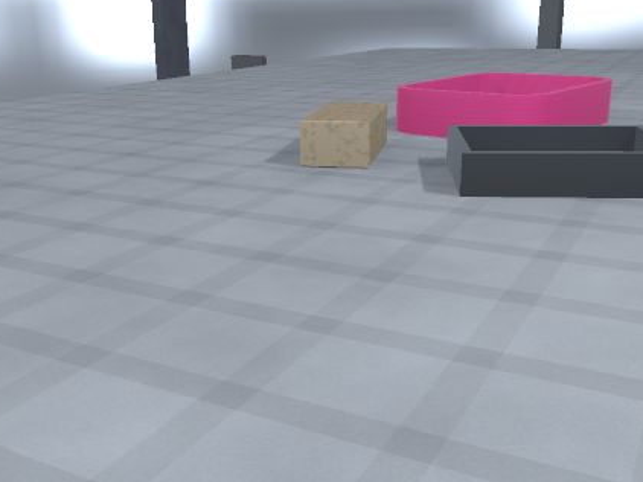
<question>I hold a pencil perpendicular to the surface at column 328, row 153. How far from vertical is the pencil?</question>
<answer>90°</answer>
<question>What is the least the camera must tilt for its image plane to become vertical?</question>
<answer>17°</answer>
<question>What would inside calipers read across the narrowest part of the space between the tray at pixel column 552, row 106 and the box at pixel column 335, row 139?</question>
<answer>34 millimetres</answer>
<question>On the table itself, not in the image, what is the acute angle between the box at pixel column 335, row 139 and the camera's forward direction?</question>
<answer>12°</answer>
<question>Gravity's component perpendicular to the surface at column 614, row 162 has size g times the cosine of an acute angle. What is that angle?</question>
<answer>90°</answer>
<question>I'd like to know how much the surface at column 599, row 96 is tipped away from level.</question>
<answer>90°</answer>
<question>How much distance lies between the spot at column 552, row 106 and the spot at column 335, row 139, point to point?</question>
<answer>136 millimetres</answer>
